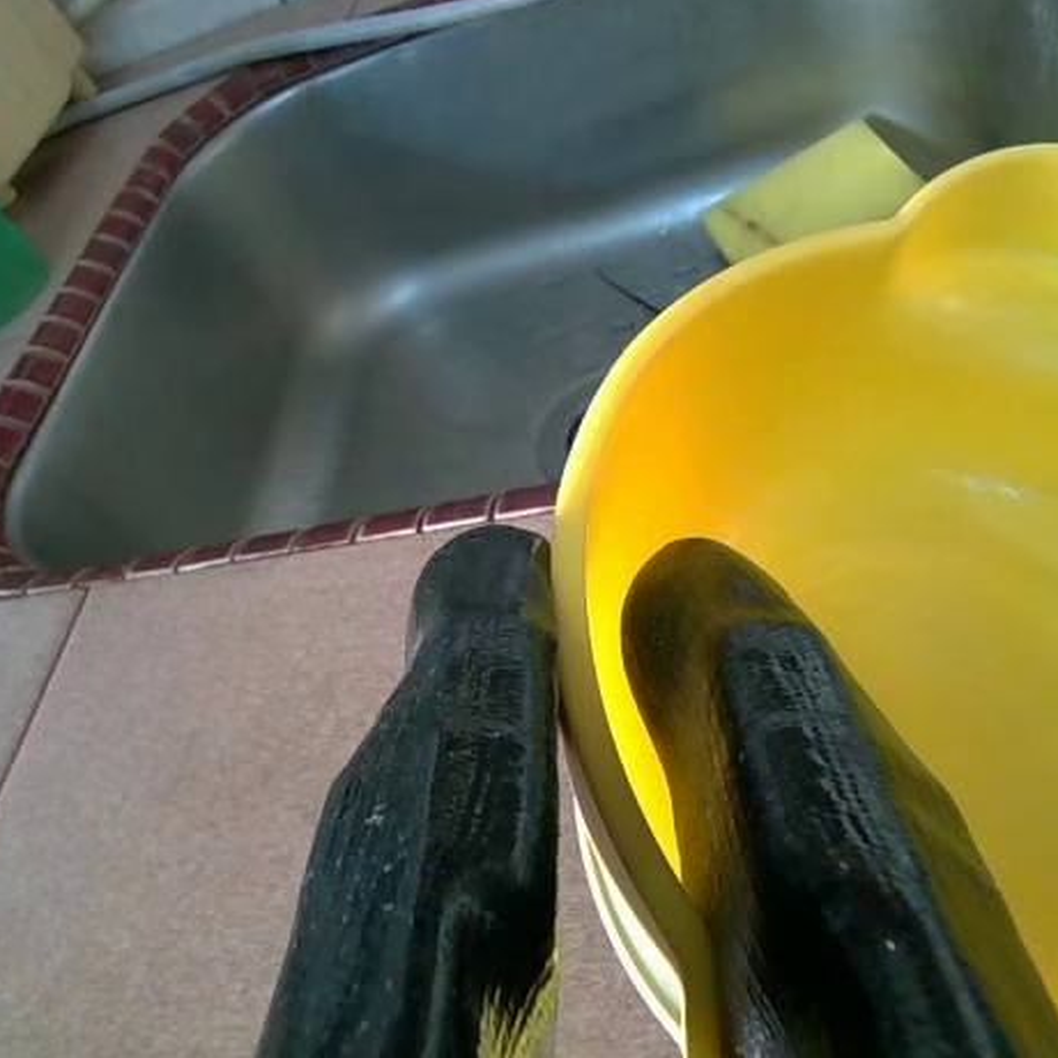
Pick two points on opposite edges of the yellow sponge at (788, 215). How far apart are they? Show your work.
Real span ≈ 9.1 cm
Opposite edges: (723, 254), (894, 155)
Span in pixels = sqrt((894 - 723)^2 + (254 - 155)^2) = 198 px
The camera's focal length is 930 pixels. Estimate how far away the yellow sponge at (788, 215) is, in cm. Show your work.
Distance from the camera = focal length * real span / span in pixels = 930 * 9.1 / 198 = 42.7 cm
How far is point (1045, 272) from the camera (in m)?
0.133
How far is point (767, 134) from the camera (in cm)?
48.1
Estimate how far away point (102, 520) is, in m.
0.374
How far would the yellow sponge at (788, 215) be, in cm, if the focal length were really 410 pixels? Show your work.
Distance from the camera = focal length * real span / span in pixels = 410 * 9.1 / 198 = 18.8 cm
